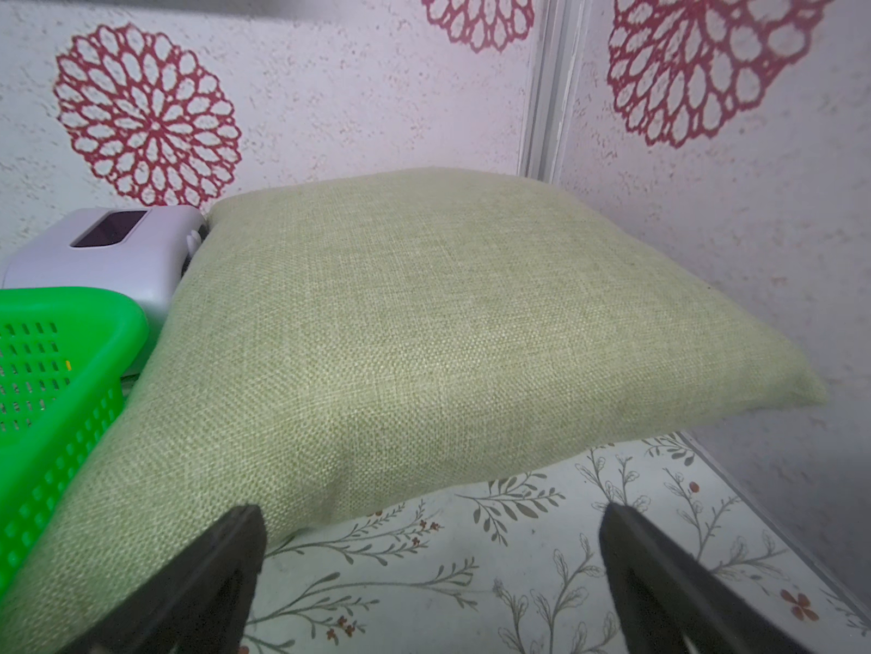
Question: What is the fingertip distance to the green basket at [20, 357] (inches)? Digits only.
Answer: 11.6

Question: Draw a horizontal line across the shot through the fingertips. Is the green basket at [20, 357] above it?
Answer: yes

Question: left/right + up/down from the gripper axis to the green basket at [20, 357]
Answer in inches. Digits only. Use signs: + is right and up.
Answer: [-10.3, -1.4]

